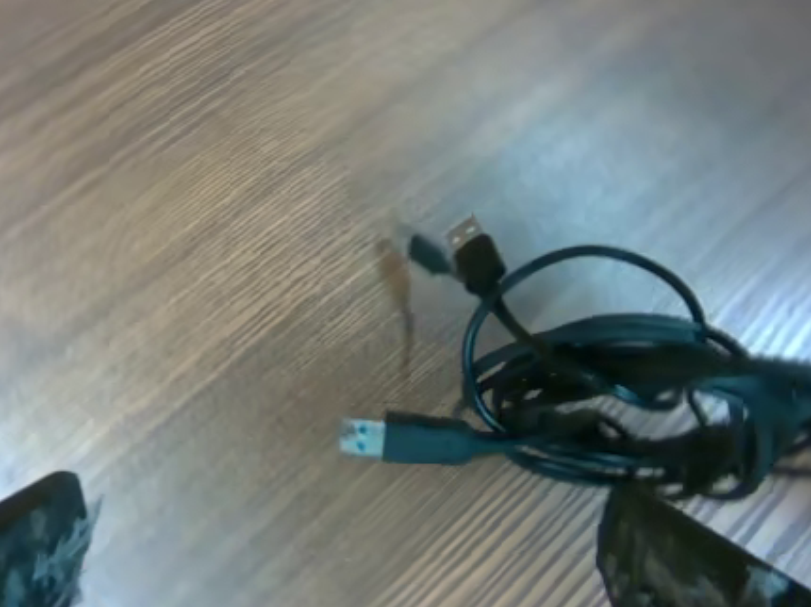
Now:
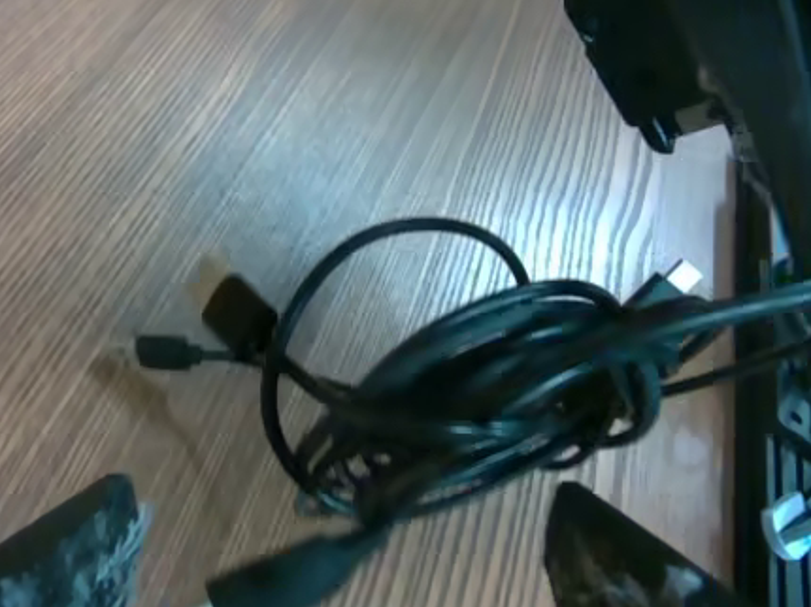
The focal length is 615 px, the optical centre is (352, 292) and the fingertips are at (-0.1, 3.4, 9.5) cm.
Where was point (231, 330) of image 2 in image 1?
[471, 270]
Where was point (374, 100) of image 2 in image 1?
[674, 139]
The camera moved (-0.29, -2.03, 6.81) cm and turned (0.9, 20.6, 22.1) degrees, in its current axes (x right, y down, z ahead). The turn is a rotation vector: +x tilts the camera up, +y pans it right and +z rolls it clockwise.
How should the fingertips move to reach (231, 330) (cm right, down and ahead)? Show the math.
Match in image 1: (471, 270)
Lens distortion: small
Without the rotation = (471, 270) rotated by (-0.9, -20.6, -22.1) degrees = (238, 279)
Disparity in y = 279 − 330 = -51 px
Pixels from centre = 279 − 292 = -13 px
Depth = (focal length × move down − pixels from centre × move ahead) ÷ disparity = (615 × (-2.03) − (-13) × 6.81) ÷ (-51) = (-1248.45 − (-88.53)) ÷ (-51) = -1159.92 ÷ (-51) = 22.7 cm
Right of the camera = (x − centre x) × depth ÷ focal length = (231 − 352) × 22.7 ÷ 615 = -4.5 cm
Down from the camera = (y − centre y) × depth ÷ focal length = (330 − 292) × 22.7 ÷ 615 = 1.4 cm
From the fingertips = (right, down, depth) − fingertips = (-4.5, 1.4, 22.7) − (-0.1, 3.4, 9.5) = (-4.4, -2.0, 13.2) cm
If I closed now, would that point be between the fingertips? no
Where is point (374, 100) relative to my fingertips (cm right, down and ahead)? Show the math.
Match in image 1: (674, 139)
Lens distortion: small, but there's too little parallax to triangulate reliably
Estimated depth ≈ 32.6 cm
Right of the camera = (x − centre x) × depth ÷ focal length = (374 − 352) × 32.6 ÷ 615 = 1.2 cm
Down from the camera = (y − centre y) × depth ÷ focal length = (100 − 292) × 32.6 ÷ 615 = -10.2 cm
From the fingertips = (right, down, depth) − fingertips = (1.2, -10.2, 32.6) − (-0.1, 3.4, 9.5) = (1.3, -13.6, 23.1) cm
If I closed now, would that point be between the fingertips? no
